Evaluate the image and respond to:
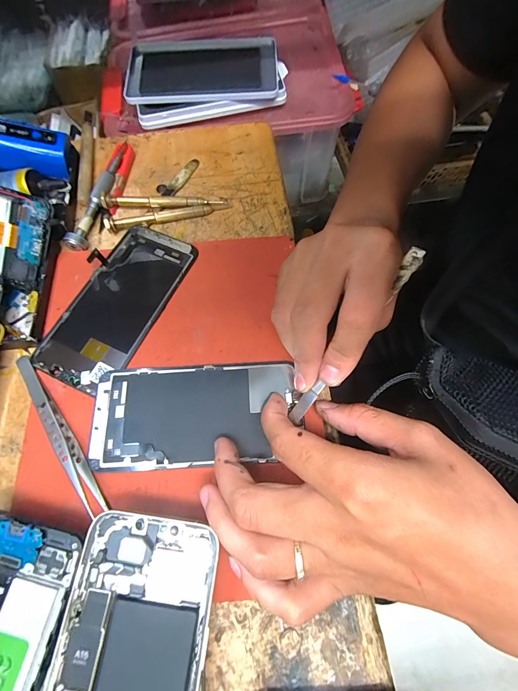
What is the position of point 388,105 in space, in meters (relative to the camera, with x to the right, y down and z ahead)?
(0.121, -0.224, 0.282)

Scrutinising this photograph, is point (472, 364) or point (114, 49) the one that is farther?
point (114, 49)

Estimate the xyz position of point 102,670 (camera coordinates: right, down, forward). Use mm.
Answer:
(-74, 153, 143)

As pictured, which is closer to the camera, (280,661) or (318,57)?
(280,661)

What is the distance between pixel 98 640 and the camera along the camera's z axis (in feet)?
0.479

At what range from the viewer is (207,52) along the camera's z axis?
0.370m

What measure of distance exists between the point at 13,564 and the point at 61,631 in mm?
41

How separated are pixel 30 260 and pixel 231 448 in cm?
21.0

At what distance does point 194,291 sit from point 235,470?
14.1 centimetres

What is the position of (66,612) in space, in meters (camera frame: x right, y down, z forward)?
(-0.095, 0.132, 0.149)

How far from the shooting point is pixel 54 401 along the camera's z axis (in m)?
0.210

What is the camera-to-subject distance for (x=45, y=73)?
48.5 cm

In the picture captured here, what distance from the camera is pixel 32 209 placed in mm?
226

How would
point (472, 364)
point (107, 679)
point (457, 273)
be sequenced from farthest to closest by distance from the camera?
point (457, 273)
point (472, 364)
point (107, 679)

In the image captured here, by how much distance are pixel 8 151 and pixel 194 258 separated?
0.586 feet

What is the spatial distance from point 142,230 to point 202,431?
180 mm

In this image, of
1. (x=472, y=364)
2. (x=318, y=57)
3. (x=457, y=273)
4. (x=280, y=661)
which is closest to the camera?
(x=280, y=661)

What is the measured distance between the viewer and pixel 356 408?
7.24 inches

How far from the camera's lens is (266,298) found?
239mm

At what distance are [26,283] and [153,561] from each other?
21.8cm

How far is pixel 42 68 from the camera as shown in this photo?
48.3 cm

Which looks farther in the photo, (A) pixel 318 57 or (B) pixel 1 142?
(A) pixel 318 57

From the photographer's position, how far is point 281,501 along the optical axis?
0.485 ft
